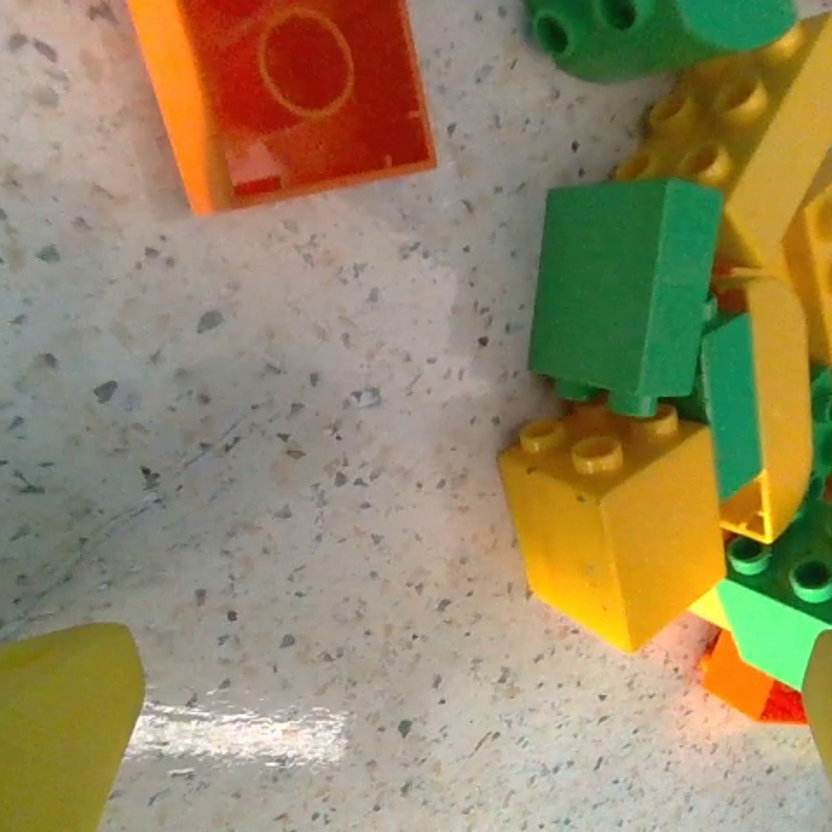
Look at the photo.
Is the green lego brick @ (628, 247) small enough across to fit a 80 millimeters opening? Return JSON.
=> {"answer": true}
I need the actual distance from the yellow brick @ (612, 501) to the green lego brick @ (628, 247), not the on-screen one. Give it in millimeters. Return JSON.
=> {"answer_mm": 46}
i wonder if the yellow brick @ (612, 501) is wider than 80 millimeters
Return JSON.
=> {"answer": false}
